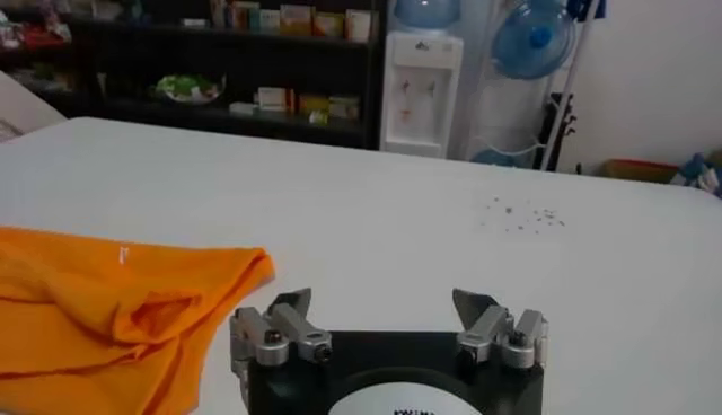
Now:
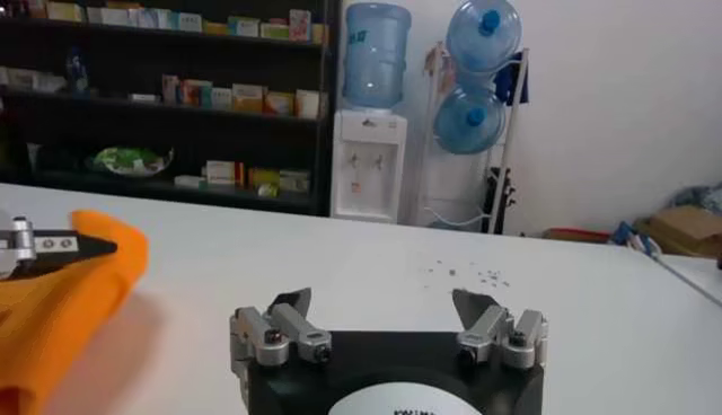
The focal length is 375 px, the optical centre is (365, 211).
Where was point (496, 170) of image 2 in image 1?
[558, 97]
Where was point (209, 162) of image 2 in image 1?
[261, 89]
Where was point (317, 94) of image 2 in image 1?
[368, 13]
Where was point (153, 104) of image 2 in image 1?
[204, 29]
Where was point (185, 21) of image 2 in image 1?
out of view
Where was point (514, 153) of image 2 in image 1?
[580, 77]
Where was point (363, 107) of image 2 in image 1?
[417, 28]
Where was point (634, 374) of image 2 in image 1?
[680, 313]
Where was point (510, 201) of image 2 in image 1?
[569, 130]
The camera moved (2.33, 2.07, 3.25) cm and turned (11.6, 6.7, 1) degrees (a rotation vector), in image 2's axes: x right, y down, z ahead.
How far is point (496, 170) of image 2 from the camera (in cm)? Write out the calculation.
In image 1: (558, 97)
Lens distortion: small
Without the rotation = (558, 97) rotated by (-11.6, -6.7, -1) degrees = (498, 177)
Shift in y = 177 - 170 = 7 px, too small to triangulate
Estimated depth ≈ 176.3 cm
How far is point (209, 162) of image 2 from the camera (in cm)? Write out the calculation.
In image 1: (261, 89)
Lens distortion: small
Without the rotation = (261, 89) rotated by (-11.6, -6.7, -1) degrees = (216, 168)
Shift in x = 216 - 209 = 7 px, too small to triangulate
Estimated depth ≈ 181.4 cm
